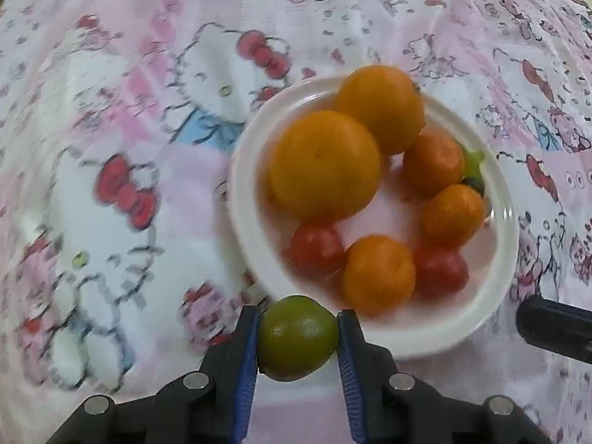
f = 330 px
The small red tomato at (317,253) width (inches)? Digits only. 1.2
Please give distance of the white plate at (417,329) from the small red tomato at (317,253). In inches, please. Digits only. 2.9
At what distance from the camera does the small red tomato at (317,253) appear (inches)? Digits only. 6.9
